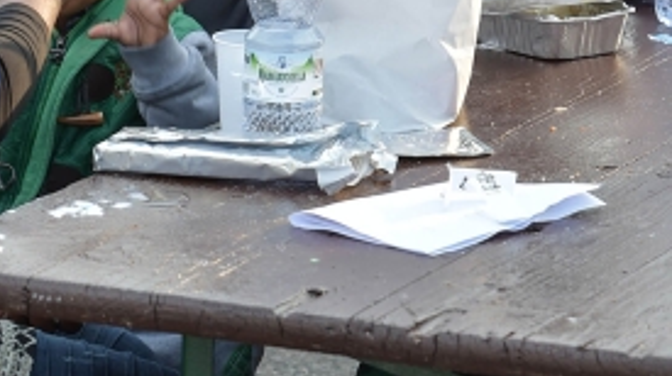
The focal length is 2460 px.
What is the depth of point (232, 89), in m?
2.49
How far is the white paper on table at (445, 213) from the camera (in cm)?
228.9
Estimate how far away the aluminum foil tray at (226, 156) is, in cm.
244.3
